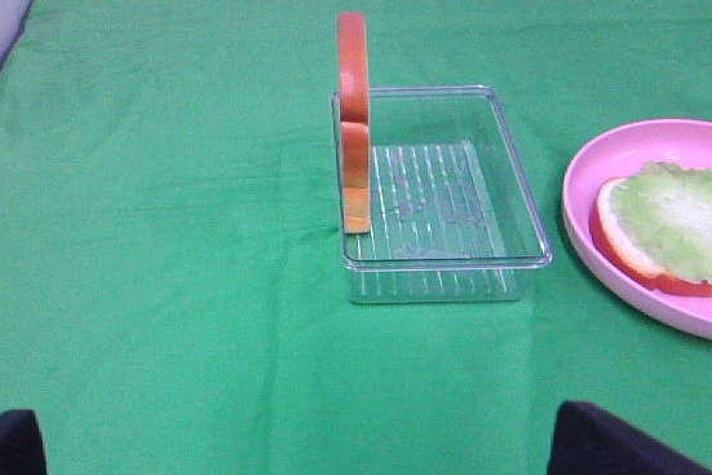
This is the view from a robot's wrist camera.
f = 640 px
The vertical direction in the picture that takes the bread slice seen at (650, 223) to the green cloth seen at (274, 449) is down.
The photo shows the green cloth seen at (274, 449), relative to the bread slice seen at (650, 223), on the left.
